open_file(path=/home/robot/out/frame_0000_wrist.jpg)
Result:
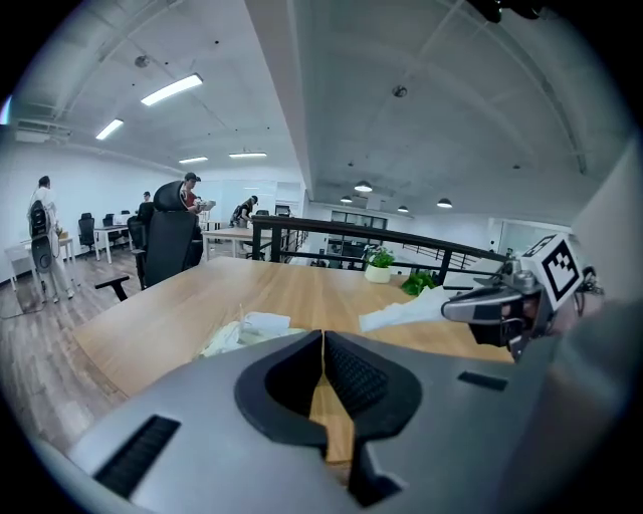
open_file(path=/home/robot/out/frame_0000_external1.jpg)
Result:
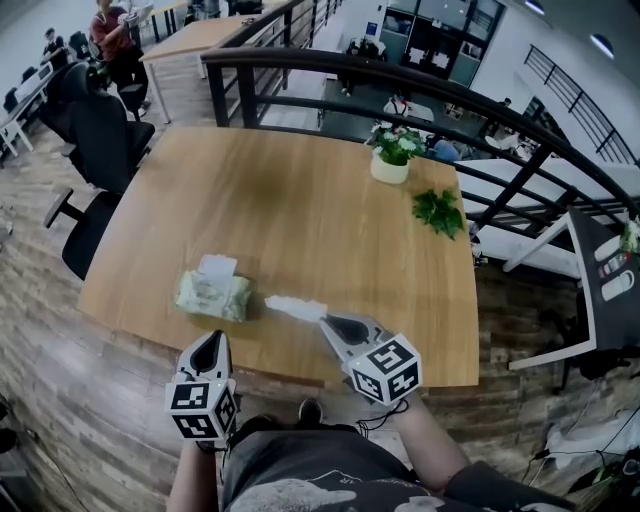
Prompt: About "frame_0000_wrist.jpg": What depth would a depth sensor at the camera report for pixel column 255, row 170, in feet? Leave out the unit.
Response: 16

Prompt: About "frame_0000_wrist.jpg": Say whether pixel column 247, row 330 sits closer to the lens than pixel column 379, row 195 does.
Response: yes

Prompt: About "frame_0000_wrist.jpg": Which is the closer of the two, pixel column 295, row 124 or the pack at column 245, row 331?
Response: pack at column 245, row 331

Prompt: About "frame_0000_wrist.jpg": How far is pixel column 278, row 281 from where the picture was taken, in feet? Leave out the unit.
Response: 2

